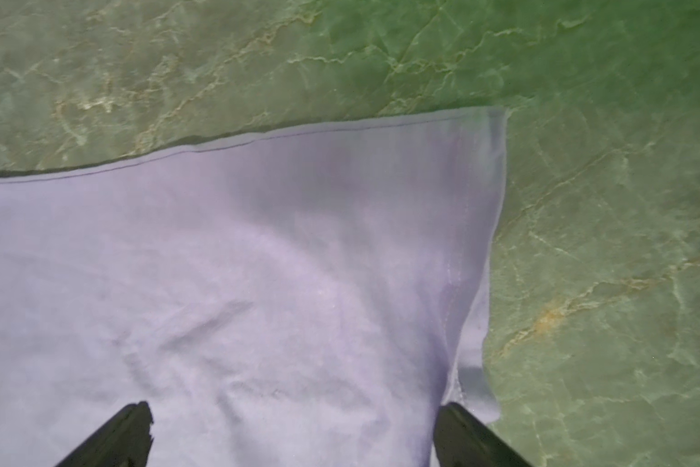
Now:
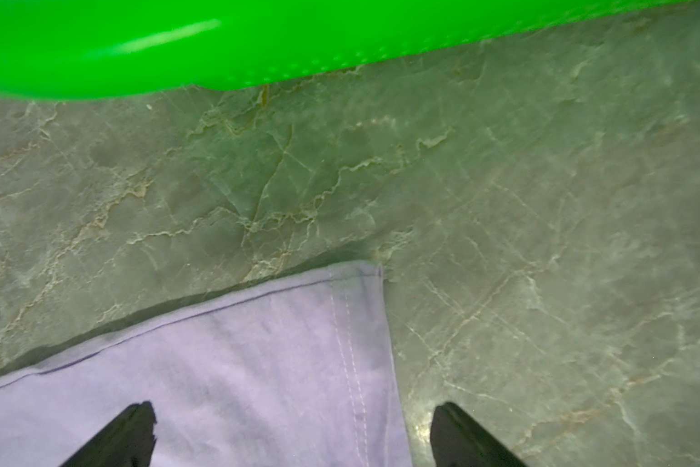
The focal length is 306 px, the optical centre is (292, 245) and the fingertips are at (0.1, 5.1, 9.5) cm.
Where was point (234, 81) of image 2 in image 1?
out of view
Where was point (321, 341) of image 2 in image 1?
[436, 174]
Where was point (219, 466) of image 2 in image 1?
[328, 258]
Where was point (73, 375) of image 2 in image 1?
[223, 157]
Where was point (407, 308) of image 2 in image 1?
[513, 163]
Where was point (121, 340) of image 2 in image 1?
[270, 136]
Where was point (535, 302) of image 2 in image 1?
[623, 179]
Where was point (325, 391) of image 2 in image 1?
[429, 217]
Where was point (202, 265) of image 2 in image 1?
[347, 92]
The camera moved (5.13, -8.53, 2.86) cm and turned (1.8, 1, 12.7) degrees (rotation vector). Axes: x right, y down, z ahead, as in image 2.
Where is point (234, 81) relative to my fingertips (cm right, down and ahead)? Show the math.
Same point in image 1: out of view, so can't triangulate
Depth by eye ≈ 11.8 cm
Right of the camera ≈ -2.3 cm
Down from the camera ≈ -5.9 cm
From the fingertips = (right, down, depth) − fingertips = (-2.3, -5.9, 11.8) − (0.1, 5.1, 9.5) = (-2.4, -11.0, 2.3) cm
Between the fingers? no
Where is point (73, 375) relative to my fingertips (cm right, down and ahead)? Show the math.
Same point in image 1: (223, 157)
Lens distortion: small, but non-square pixels can throw off triangulation
Depth by eye ≈ 14.8 cm
Right of the camera ≈ -10.7 cm
Down from the camera ≈ 5.9 cm
From the fingertips = (right, down, depth) − fingertips = (-10.7, 5.9, 14.8) − (0.1, 5.1, 9.5) = (-10.8, 0.8, 5.3) cm
Between the fingers? no
